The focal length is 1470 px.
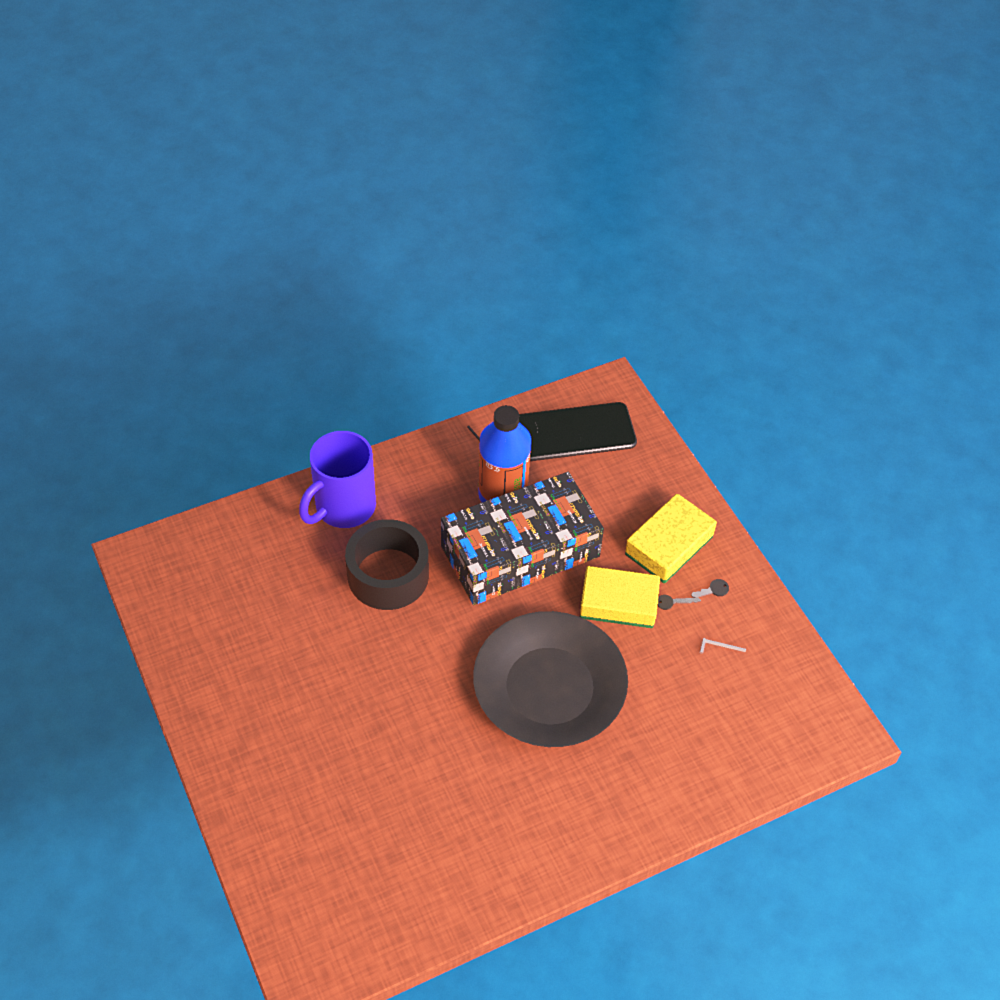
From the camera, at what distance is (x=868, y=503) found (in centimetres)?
276.9

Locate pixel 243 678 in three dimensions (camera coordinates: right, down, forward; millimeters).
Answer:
(-293, 204, 1679)

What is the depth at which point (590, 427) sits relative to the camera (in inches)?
74.82

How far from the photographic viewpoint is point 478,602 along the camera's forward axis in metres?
1.74

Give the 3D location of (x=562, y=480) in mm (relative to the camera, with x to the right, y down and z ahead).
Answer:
(76, -24, 1781)

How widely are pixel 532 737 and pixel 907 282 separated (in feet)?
6.09

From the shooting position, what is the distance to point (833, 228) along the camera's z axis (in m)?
3.21

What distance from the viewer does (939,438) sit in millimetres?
2867

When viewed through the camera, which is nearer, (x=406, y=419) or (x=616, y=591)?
(x=616, y=591)

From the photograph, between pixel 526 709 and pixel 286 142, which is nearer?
pixel 526 709

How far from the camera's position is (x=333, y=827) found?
1.57 m

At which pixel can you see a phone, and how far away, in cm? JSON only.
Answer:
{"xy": [579, 430], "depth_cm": 189.7}

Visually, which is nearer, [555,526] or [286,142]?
[555,526]

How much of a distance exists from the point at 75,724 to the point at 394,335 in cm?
101.8

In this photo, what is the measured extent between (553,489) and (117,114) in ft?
6.73

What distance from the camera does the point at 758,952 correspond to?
7.397ft

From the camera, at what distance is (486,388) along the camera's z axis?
2.91m

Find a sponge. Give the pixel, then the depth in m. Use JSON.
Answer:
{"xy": [620, 597], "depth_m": 1.721}

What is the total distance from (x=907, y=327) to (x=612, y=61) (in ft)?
3.38
